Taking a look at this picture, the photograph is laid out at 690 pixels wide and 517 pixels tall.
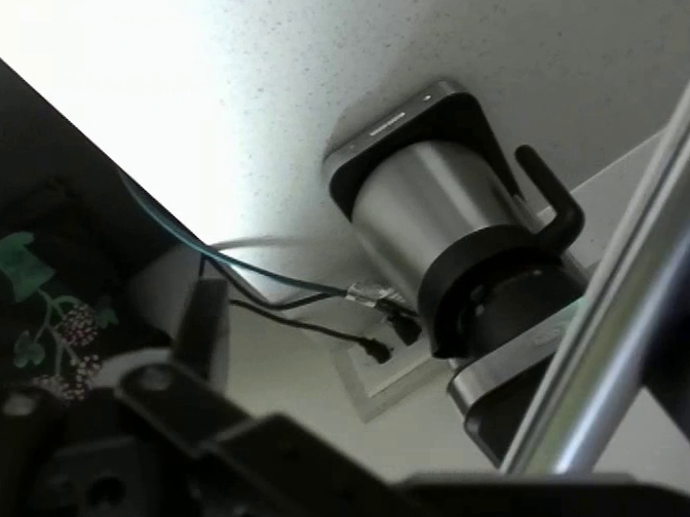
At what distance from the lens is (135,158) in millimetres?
687

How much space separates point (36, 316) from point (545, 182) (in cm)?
72.5

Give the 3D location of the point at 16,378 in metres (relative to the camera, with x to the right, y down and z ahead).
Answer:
(-0.453, 0.165, 1.016)

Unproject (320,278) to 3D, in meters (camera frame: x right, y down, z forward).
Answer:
(-0.029, 0.023, 0.867)

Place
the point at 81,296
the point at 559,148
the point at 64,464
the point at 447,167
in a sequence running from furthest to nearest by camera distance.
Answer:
the point at 81,296 > the point at 559,148 > the point at 447,167 > the point at 64,464

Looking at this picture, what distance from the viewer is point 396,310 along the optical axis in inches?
34.59

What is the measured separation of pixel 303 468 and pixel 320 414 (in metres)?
0.867

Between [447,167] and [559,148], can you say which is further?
[559,148]

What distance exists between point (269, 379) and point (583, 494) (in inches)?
36.73

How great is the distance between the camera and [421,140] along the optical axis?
74.4cm

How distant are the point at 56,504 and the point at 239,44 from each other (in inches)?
23.32

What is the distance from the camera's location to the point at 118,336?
3.473ft

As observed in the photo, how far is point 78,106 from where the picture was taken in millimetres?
635

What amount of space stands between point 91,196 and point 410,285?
2.069 ft

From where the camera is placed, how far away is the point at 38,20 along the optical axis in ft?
1.888

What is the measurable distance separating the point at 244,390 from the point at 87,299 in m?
0.263

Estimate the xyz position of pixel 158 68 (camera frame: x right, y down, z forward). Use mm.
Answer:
(-162, -166, 639)

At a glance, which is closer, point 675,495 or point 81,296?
point 675,495

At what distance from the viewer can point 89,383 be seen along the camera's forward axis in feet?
3.354

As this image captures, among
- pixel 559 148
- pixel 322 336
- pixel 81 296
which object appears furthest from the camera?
pixel 81 296

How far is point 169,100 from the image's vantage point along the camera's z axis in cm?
66.2

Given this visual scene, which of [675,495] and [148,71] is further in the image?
[148,71]

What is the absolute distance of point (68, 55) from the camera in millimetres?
604
